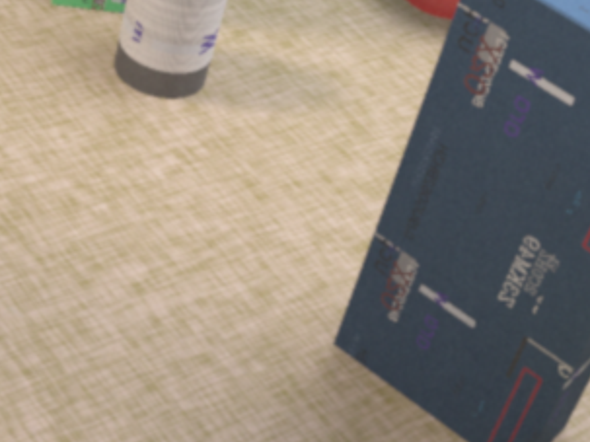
distance from camera to the spot at pixel column 495, row 394? Roughly is fine.
Answer: 56 cm
Out of the spot at pixel column 359, row 26 and the box @ column 534, row 195, which one is the farther away?
Answer: The spot at pixel column 359, row 26
distance camera the spot at pixel column 127, row 84
Roughly is fine.
Answer: 70 cm
Now find how far the spot at pixel column 127, row 84 is from the box @ column 534, row 195. Roughly is fine.
Answer: 25 cm
